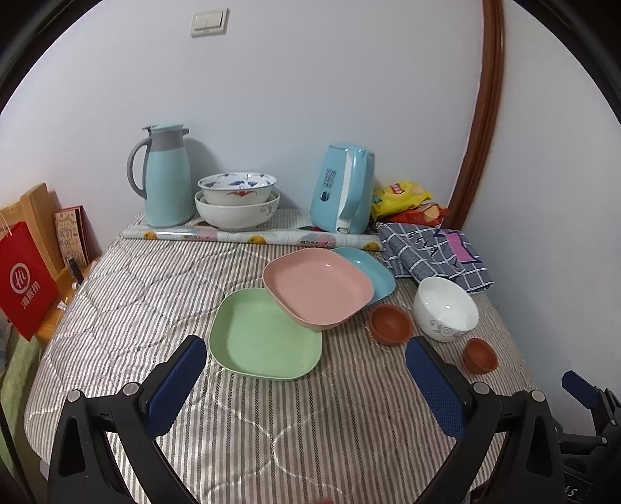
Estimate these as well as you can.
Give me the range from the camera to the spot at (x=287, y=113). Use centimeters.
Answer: Estimated at 49.5 centimeters.
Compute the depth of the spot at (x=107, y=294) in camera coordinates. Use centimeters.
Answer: Around 31.7 centimeters.
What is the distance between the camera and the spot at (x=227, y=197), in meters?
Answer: Approximately 0.437 meters.
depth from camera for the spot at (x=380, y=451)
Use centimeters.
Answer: 20.6 centimeters.
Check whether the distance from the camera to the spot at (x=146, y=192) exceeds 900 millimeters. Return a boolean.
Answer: False
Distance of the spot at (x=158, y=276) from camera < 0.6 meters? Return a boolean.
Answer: True
